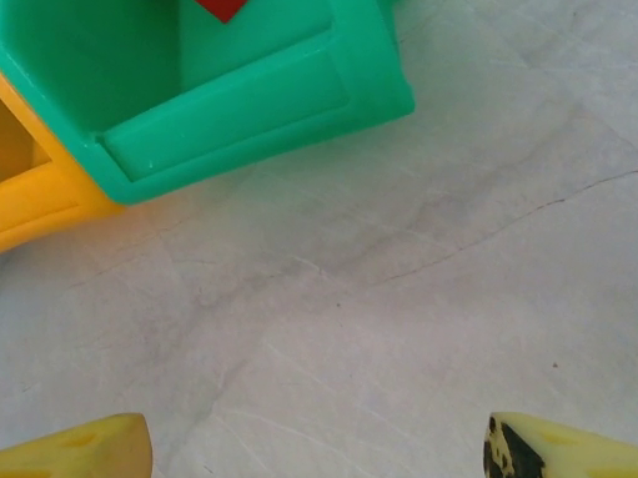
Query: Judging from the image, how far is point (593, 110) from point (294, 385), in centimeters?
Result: 12.7 centimeters.
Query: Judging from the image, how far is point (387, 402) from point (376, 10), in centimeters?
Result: 11.3 centimeters.
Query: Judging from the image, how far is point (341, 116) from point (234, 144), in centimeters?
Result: 3.8 centimeters.
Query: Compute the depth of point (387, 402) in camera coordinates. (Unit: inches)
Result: 6.1 inches.
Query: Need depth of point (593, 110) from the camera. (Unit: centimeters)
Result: 13.6 centimeters.
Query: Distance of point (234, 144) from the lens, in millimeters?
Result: 157 millimeters.
